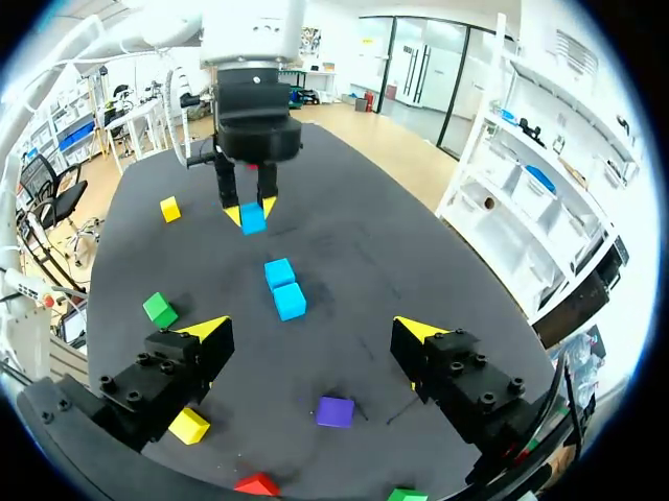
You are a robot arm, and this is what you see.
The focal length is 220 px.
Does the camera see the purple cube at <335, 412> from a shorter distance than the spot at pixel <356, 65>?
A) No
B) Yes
B
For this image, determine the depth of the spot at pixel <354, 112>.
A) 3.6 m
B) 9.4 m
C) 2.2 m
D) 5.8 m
A
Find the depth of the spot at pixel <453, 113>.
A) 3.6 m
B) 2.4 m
B
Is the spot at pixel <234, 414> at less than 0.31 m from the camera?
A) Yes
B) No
A
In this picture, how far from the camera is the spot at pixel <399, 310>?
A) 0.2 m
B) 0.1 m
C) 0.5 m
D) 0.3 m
D
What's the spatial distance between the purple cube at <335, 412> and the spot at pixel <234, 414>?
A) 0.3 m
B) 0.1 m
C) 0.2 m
B
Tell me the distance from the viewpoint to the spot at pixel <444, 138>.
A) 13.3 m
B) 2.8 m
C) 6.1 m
B
